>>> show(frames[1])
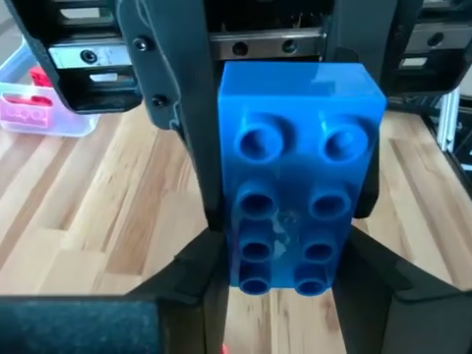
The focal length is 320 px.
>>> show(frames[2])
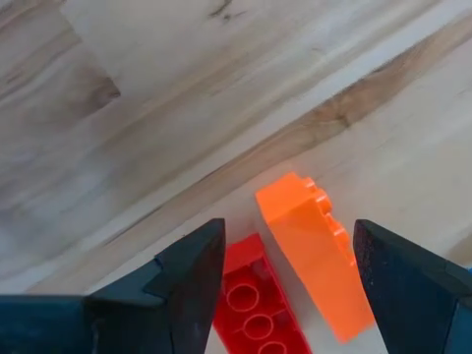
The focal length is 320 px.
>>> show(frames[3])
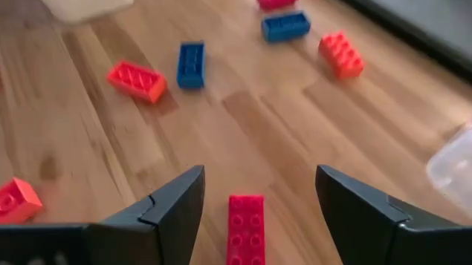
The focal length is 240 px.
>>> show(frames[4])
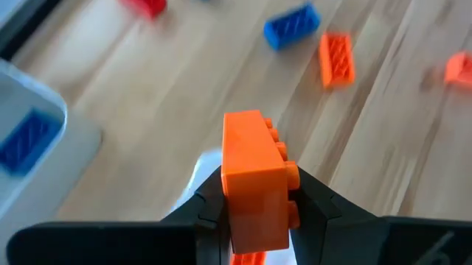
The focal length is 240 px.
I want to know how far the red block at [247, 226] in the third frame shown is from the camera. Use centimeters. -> 20.2
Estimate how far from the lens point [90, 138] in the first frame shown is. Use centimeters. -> 45.8
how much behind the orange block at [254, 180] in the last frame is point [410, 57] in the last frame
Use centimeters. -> 24.9
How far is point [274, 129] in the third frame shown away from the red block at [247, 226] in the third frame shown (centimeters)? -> 11.7
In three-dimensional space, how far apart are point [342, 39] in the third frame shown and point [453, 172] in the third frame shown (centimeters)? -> 20.1
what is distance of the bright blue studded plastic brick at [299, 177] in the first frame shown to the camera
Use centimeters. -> 7.4
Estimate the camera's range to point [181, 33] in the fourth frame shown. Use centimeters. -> 30.7
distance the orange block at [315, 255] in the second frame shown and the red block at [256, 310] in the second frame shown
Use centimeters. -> 3.6
